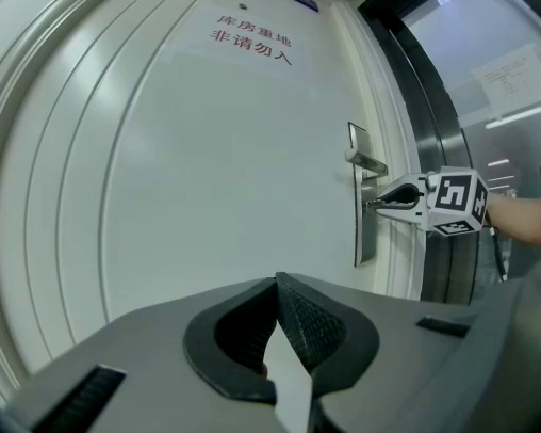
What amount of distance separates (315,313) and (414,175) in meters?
0.315

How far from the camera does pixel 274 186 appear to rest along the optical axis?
0.795 feet

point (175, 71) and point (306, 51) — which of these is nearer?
point (175, 71)

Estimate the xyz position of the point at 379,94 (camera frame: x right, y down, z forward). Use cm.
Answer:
(33.1, -36.1, 34.4)

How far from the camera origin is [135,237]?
165 mm

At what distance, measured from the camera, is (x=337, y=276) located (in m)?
0.290

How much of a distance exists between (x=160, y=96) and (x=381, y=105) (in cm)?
53.9

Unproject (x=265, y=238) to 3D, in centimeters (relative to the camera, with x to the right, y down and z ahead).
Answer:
(-0.7, 3.2, 23.4)

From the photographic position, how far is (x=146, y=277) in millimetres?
168

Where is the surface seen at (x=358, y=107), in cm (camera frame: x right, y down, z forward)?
(24.3, -29.7, 34.8)

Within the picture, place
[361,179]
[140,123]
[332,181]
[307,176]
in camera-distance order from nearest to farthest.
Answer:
[140,123] → [307,176] → [332,181] → [361,179]

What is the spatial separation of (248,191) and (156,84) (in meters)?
0.222

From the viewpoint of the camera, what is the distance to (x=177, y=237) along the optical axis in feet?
0.611

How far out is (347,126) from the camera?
1.058 ft

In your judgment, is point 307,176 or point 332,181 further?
point 332,181

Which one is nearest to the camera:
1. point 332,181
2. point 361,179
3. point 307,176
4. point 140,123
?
point 140,123

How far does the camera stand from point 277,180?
0.802 ft

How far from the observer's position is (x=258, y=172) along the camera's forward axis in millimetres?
232

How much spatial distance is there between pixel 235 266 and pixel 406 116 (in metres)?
0.762

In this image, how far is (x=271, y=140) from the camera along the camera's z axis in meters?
0.242

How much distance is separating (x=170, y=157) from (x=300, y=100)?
0.262 m

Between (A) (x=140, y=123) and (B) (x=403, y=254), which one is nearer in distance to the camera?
(A) (x=140, y=123)

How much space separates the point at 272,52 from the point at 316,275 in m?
0.464
